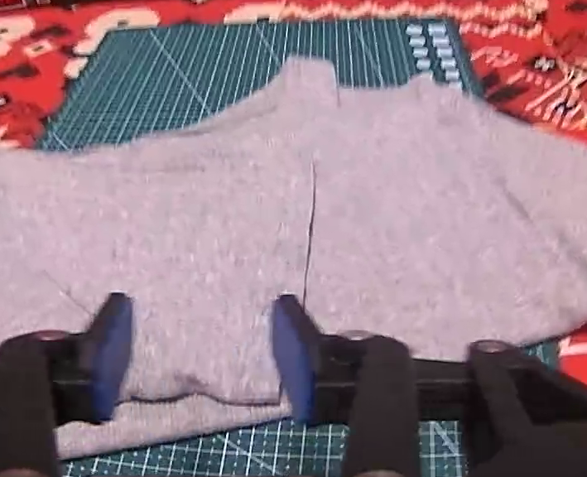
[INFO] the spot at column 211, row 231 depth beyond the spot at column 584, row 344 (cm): 5.0
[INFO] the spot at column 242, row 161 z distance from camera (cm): 34.2
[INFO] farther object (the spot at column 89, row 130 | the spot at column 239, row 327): spot at column 89, row 130
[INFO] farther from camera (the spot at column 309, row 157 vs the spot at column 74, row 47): spot at column 74, row 47
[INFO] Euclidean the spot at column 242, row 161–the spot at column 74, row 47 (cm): 24.9
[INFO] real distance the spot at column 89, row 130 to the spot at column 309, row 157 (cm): 15.8
